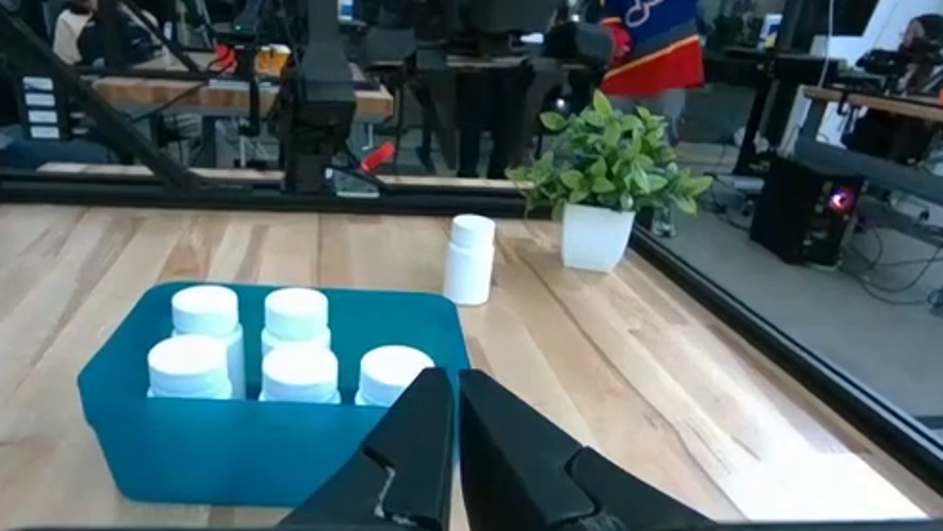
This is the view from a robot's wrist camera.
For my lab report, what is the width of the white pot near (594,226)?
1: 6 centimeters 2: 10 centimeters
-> 1
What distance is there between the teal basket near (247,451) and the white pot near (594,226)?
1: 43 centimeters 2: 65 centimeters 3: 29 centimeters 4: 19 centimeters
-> 1
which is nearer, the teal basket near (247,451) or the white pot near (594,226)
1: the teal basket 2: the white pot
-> 1
